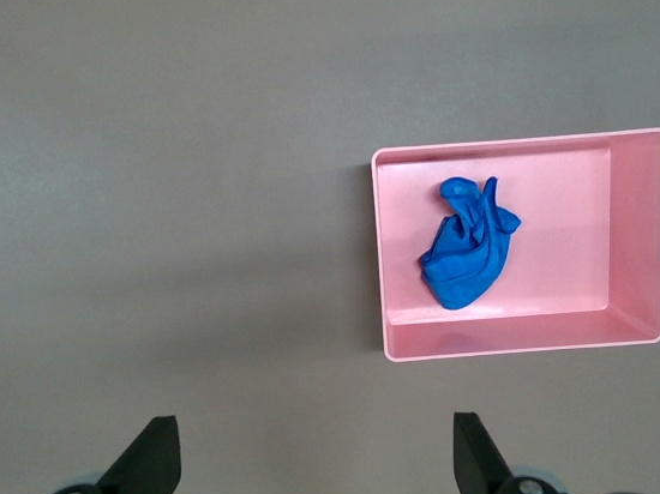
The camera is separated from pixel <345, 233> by 24.0 inches.
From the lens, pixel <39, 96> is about 23.8 inches away.
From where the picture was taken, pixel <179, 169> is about 24.0 inches away.
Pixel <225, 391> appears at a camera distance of 25.7 inches.
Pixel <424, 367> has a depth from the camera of 24.9 inches.
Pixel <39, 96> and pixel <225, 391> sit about 18.0 inches from each other.
